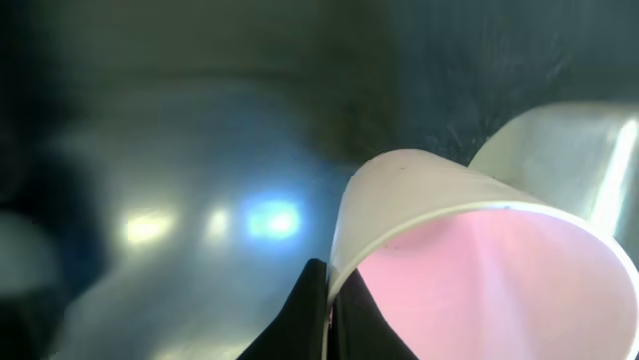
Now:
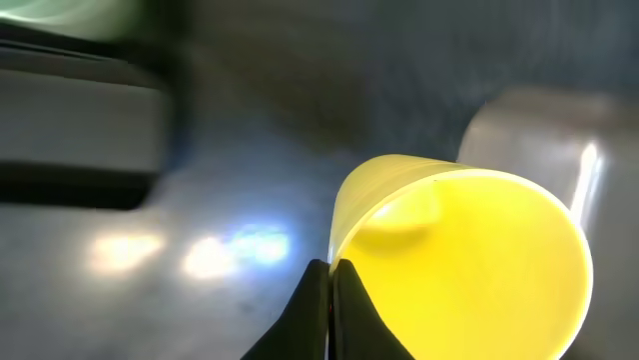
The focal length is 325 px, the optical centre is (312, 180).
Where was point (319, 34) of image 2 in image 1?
[265, 96]
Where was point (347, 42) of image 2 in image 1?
[301, 100]
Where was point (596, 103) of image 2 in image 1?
[616, 121]
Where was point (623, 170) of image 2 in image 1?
out of view
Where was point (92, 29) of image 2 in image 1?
out of view
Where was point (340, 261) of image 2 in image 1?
on the gripper
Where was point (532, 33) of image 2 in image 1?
[537, 51]
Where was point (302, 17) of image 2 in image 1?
[240, 79]
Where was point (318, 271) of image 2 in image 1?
on the gripper
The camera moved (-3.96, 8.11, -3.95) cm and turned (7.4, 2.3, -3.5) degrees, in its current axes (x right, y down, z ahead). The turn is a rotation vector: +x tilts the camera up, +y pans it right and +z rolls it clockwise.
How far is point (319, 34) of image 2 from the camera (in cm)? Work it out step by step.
In image 1: (265, 96)
Lens distortion: small
With the camera's turn undone = (265, 96) rotated by (-7.4, -2.3, 3.5) degrees = (257, 136)
Parallax in y = 136 - 34 = 102 px
Pixels from centre = 136 - 180 = -44 px
Depth = (focal length · move down - pixels from centre · move ahead) / parallax = (325 · 8.11 - (-44) · (-3.95)) / 102 = (2635.75 - 173.8) / 102 = 2461.95 / 102 = 24.1 cm
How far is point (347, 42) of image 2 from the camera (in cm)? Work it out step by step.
In image 1: (301, 100)
Lens distortion: small
With the camera's turn undone = (301, 100) rotated by (-7.4, -2.3, 3.5) degrees = (292, 142)
Parallax in y = 142 - 42 = 100 px
Pixels from centre = 142 - 180 = -38 px
Depth = (focal length · move down - pixels from centre · move ahead) / parallax = (325 · 8.11 - (-38) · (-3.95)) / 100 = (2635.75 - 150.1) / 100 = 2485.65 / 100 = 24.9 cm
